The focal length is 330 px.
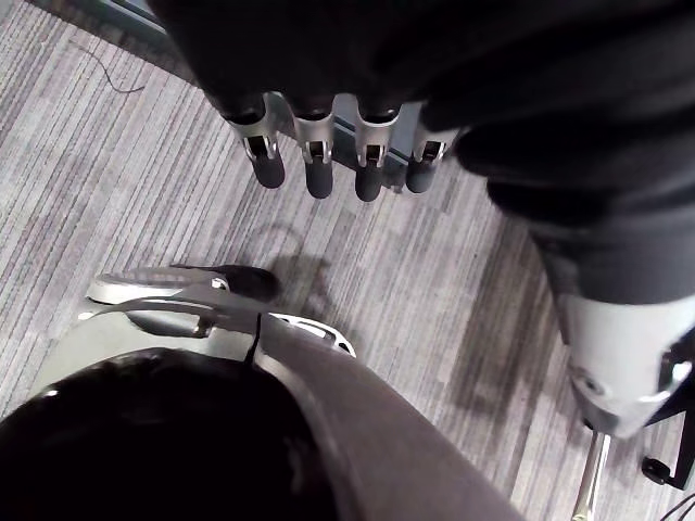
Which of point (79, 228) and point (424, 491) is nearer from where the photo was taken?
point (424, 491)

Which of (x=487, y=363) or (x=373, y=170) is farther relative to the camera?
(x=487, y=363)

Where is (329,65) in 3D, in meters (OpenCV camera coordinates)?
(-0.006, -0.043, 0.069)

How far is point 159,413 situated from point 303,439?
0.170 ft

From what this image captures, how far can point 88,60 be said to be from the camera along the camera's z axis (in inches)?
19.79

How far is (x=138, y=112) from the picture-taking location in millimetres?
524

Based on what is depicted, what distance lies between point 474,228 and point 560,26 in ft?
2.246

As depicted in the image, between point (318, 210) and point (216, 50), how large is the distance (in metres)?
0.538

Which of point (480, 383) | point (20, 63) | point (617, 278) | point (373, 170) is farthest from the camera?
point (480, 383)

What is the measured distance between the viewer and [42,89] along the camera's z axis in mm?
486

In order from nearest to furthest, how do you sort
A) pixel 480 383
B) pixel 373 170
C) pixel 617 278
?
pixel 617 278, pixel 373 170, pixel 480 383

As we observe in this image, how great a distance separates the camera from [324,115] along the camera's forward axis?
129mm

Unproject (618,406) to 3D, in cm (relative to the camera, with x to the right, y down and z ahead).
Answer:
(8.4, 4.4, 10.7)

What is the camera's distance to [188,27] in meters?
0.065

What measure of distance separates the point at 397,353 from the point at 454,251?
0.781 feet

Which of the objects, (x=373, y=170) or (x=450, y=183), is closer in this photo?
(x=373, y=170)

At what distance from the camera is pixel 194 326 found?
0.152m

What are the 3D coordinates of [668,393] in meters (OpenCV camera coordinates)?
(0.097, 0.038, 0.102)

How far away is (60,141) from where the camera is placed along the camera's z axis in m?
0.494

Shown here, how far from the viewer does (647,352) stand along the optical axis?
87 millimetres

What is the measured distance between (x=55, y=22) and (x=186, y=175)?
28.7 centimetres

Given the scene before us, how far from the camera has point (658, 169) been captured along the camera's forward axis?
2.12 inches
